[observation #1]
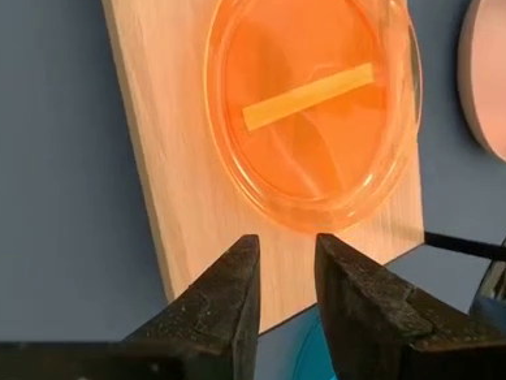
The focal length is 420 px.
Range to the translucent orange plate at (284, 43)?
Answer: ~8.7 inches.
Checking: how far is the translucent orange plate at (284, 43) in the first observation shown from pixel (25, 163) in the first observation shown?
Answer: ~5.5 inches.
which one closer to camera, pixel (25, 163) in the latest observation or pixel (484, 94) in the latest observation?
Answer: Pixel (25, 163) in the latest observation.
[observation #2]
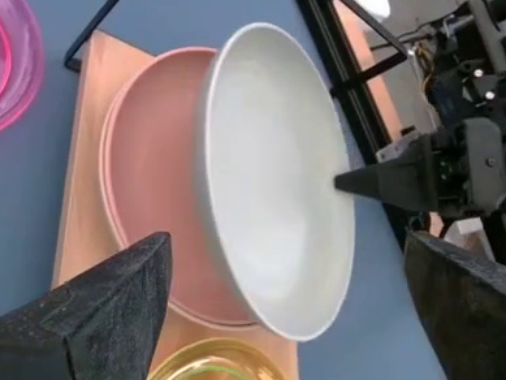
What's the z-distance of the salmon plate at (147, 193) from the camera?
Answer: ~11.0 inches.
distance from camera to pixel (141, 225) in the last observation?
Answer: ~10.4 inches.
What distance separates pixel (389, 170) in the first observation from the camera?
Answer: ~11.0 inches.
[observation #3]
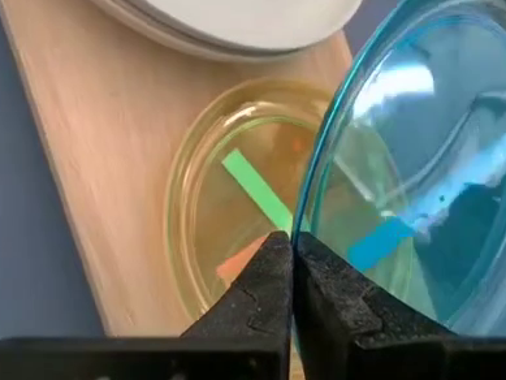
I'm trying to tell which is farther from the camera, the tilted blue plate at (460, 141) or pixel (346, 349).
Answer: The tilted blue plate at (460, 141).
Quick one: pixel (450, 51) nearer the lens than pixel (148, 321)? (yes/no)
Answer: Yes.
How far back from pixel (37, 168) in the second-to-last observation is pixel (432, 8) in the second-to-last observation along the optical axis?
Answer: ~148.8 inches.
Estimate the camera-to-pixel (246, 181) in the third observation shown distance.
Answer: ~8.4 inches.
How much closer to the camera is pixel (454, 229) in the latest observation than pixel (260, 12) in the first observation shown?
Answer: 2.0 inches.
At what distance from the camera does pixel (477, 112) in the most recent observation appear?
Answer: ~6.2 inches.
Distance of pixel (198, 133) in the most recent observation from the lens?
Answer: ~8.0 inches.
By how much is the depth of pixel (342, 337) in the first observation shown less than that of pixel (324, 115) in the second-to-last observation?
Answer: 9.9 inches.
